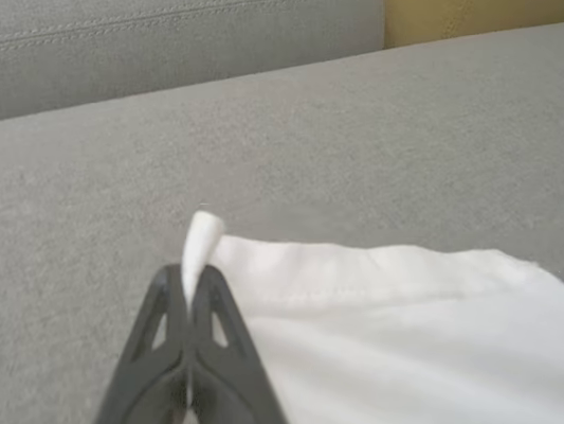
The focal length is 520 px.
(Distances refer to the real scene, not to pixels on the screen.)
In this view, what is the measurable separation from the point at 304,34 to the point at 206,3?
0.340ft

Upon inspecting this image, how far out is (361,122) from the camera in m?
0.298

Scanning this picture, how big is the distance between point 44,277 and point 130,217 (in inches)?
1.75

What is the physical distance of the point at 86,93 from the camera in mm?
380

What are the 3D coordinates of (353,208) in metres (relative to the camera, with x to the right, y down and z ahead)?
(0.031, -0.001, 0.243)

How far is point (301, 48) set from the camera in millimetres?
493

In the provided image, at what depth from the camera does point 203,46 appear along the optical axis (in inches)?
16.89

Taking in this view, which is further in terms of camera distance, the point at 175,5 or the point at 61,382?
the point at 175,5

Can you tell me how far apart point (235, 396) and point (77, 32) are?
36.6 cm

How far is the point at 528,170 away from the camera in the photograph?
0.955 feet

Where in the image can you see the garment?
(440, 383)

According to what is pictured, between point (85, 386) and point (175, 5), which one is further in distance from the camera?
point (175, 5)

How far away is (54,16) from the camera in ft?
1.181

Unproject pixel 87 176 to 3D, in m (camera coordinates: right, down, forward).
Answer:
(-0.088, -0.017, 0.226)

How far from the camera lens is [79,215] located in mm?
207

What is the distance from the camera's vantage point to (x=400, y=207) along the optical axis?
9.86 inches

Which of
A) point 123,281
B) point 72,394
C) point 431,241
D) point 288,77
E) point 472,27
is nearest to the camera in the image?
point 72,394

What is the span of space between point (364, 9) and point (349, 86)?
0.248 meters
